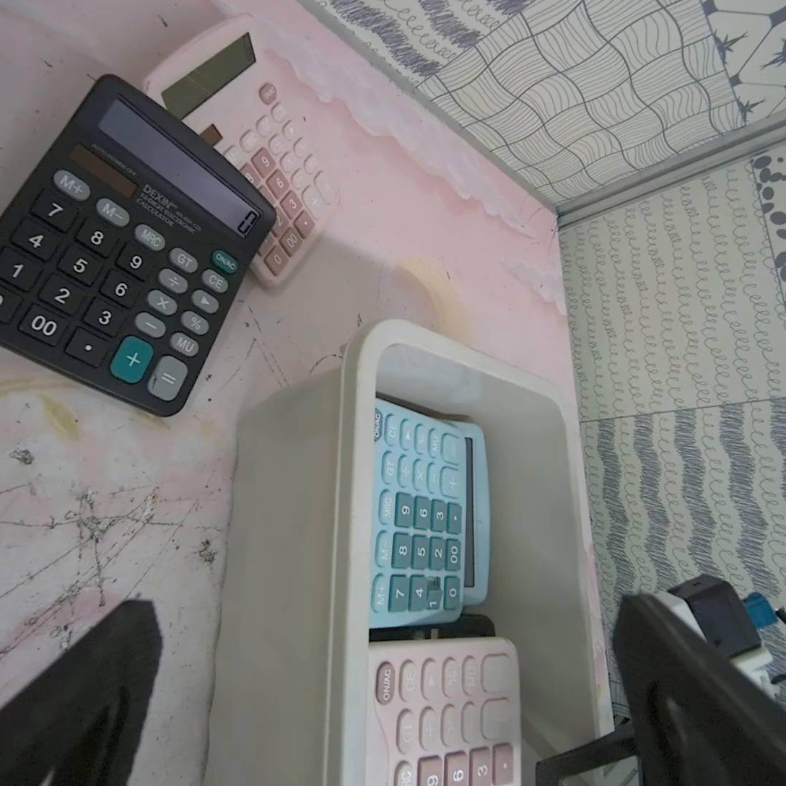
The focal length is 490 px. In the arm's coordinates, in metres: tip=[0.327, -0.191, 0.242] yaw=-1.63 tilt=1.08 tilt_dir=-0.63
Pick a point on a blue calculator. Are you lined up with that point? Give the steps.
Blue calculator: pixel (427, 453)
Going straight down, the gripper lands at: (67, 581)
Offset right in the picture ≈ 0.173 m
Offset up in the picture ≈ 0.069 m
Picture right, in the arm's axes = (cos(yaw), sin(yaw)) = (cos(-1.63), sin(-1.63)) = (-0.059, -0.998)
Picture up, in the arm's axes = (-sin(yaw), cos(yaw)) = (0.998, -0.059)
Move = offset right * picture right + offset up * picture up = 0.173 * (-0.059, -0.998) + 0.069 * (0.998, -0.059) = (0.059, -0.177) m
Goal = tip + move = (0.327, -0.191) + (0.059, -0.177) = (0.386, -0.368) m
Distance to move = sqrt(0.059^2 + (-0.177)^2) = 0.187 m
Lined up (within 0.02 m)? 0.187 >= 0.02, so no
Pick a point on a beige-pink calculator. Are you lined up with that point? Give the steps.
Beige-pink calculator: pixel (216, 83)
Going straight down, the gripper lands at: (67, 581)
Offset right in the picture ≈ 0.016 m
Offset up in the picture ≈ 0.283 m
Picture right, in the arm's axes = (cos(yaw), sin(yaw)) = (cos(-1.63), sin(-1.63)) = (-0.059, -0.998)
Picture up, in the arm's axes = (-sin(yaw), cos(yaw)) = (0.998, -0.059)
Move = offset right * picture right + offset up * picture up = 0.016 * (-0.059, -0.998) + 0.283 * (0.998, -0.059) = (0.281, -0.033) m
Goal = tip + move = (0.327, -0.191) + (0.281, -0.033) = (0.608, -0.224) m
Distance to move = sqrt(0.281^2 + (-0.033)^2) = 0.283 m
Lined up (within 0.02 m)? 0.283 >= 0.02, so no
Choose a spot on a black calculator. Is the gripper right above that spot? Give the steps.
Black calculator: pixel (100, 278)
Going straight down, the gripper lands at: (67, 581)
Offset right in the picture ≈ -0.019 m (measured in the arm's xy plane; from this camera angle, the point appears right of the landing spot)
Offset up in the picture ≈ 0.141 m
Picture right, in the arm's axes = (cos(yaw), sin(yaw)) = (cos(-1.63), sin(-1.63)) = (-0.059, -0.998)
Picture up, in the arm's axes = (-sin(yaw), cos(yaw)) = (0.998, -0.059)
Move = offset right * picture right + offset up * picture up = -0.019 * (-0.059, -0.998) + 0.141 * (0.998, -0.059) = (0.142, 0.011) m
Goal = tip + move = (0.327, -0.191) + (0.142, 0.011) = (0.469, -0.180) m
Distance to move = sqrt(0.142^2 + 0.011^2) = 0.142 m
Lined up (within 0.02 m)? 0.142 >= 0.02, so no
